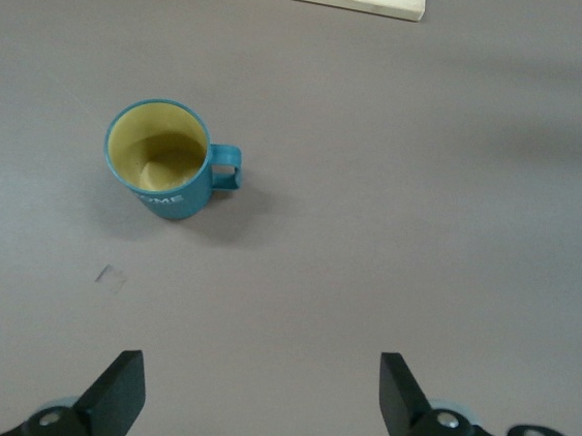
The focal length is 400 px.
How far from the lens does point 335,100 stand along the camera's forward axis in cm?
45.9

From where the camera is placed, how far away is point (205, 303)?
0.388 meters

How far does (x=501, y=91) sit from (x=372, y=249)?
0.861ft

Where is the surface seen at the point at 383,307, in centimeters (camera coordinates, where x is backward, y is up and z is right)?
(-40.7, -9.1, 9.4)

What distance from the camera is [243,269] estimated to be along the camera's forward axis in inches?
15.78

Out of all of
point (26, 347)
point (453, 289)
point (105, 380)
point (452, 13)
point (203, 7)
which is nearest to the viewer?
point (105, 380)

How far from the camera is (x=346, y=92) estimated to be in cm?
46.4

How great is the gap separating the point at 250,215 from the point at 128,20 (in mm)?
266

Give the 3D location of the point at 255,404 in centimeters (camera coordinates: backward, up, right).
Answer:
(-37.1, -17.5, -3.3)

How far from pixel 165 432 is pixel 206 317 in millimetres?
107

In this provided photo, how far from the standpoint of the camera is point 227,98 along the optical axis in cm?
44.4

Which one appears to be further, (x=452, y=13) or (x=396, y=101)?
(x=452, y=13)

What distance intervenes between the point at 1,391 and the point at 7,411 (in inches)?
0.74

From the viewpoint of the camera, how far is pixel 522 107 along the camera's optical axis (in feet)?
1.597

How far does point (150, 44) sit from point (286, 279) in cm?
30.2

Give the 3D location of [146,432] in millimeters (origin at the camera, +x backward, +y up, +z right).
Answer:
(-355, -194, -131)

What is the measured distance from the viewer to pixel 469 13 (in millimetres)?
512

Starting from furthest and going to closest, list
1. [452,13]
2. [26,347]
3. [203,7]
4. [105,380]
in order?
[452,13]
[203,7]
[26,347]
[105,380]

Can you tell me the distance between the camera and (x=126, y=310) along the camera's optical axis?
0.378m

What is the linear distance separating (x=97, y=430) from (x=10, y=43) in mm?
471

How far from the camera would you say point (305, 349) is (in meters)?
0.388

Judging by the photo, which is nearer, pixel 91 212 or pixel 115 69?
pixel 91 212

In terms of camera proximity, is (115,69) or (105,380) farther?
(115,69)
